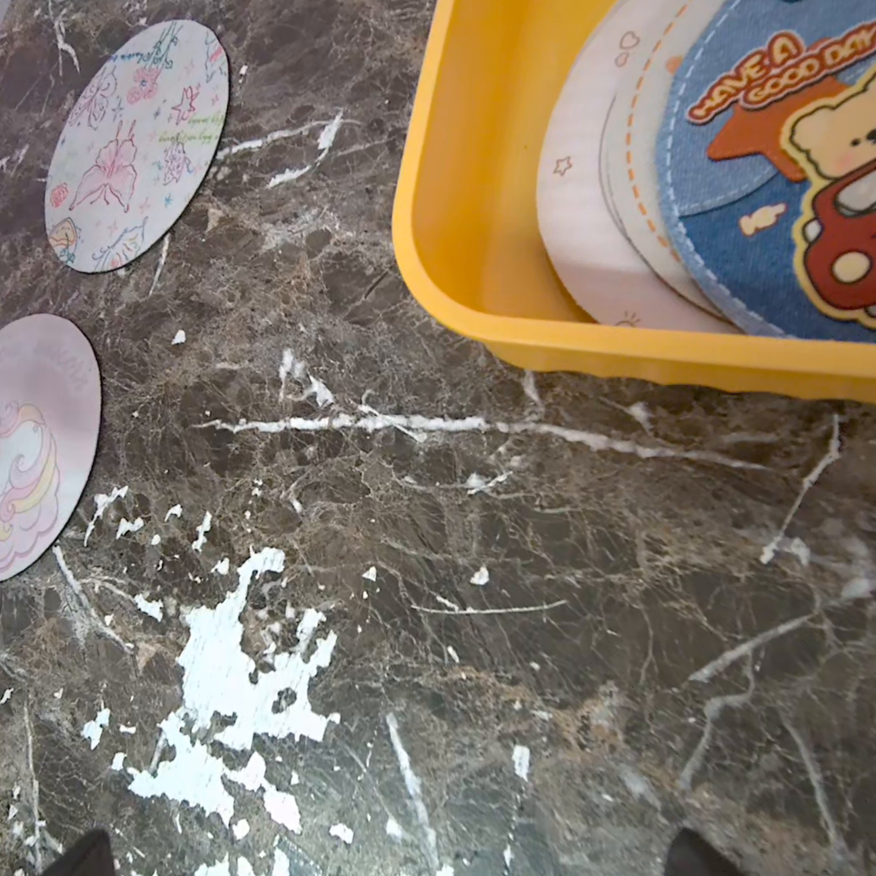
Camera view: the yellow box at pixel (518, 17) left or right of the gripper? right
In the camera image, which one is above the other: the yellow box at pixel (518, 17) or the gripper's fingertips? the yellow box at pixel (518, 17)
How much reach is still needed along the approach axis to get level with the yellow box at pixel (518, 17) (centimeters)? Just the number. 26
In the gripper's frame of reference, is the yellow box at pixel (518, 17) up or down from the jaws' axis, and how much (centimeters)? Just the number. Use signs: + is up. 15
